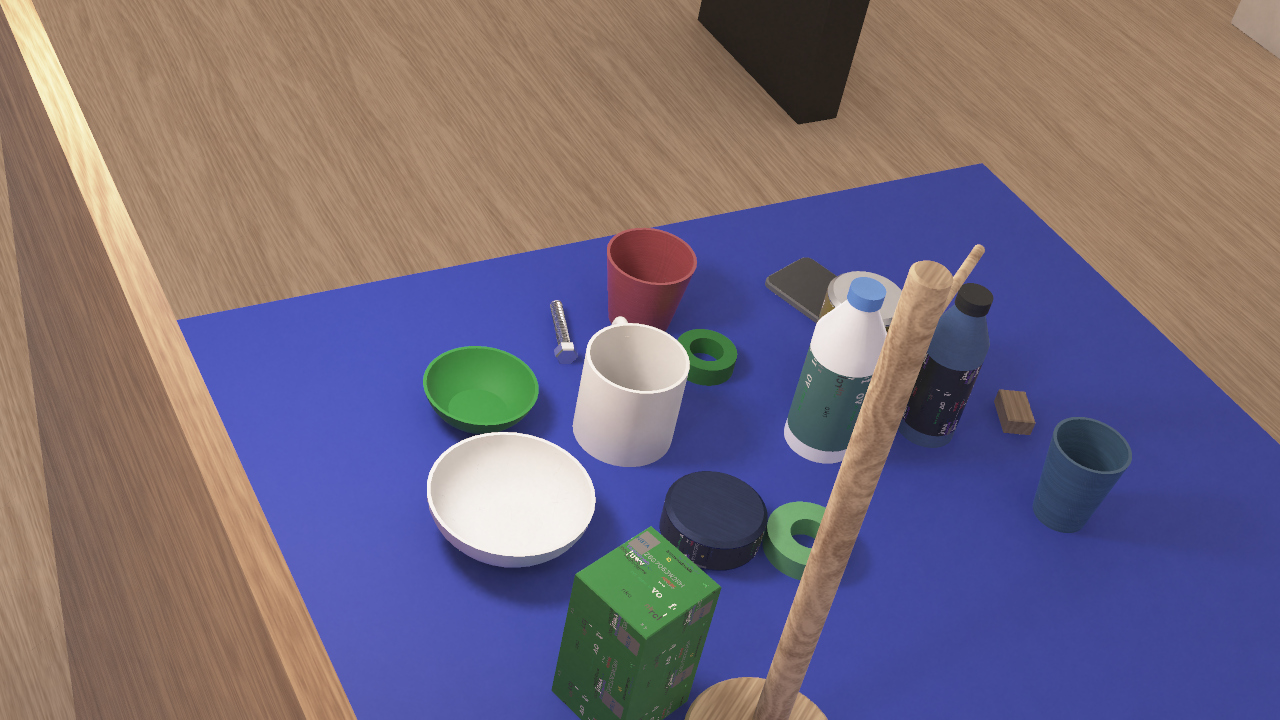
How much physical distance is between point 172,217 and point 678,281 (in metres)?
1.40

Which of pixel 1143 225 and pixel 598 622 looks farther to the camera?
pixel 1143 225

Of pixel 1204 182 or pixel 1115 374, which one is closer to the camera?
pixel 1115 374

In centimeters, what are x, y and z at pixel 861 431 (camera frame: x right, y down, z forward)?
(13.0, 4.2, 91.9)

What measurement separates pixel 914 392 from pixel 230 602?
77.1 centimetres

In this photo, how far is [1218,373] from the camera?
2701mm

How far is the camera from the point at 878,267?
5.287 ft

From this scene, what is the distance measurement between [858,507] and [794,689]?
0.18 metres

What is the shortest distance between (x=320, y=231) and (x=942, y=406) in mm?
1470

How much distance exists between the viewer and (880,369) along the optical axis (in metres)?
0.89

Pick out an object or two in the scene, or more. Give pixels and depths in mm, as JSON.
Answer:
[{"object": "bottle", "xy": [837, 374], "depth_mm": 1314}, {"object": "cup", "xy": [649, 265], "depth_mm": 1488}]

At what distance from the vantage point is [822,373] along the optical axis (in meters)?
1.32

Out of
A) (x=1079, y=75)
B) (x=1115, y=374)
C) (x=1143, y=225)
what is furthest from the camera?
(x=1079, y=75)

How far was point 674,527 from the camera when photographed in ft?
4.12

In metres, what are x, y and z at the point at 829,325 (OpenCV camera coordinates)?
(0.158, -0.029, 1.310)

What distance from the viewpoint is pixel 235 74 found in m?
2.90

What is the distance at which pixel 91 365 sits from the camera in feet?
3.37

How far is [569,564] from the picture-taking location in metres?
1.25
